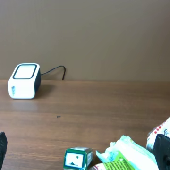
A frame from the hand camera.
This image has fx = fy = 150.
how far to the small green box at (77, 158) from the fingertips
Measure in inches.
5.1 in

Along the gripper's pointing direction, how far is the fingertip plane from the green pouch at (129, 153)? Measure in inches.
4.5 in

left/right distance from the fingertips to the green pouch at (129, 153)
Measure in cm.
right 8.2 cm

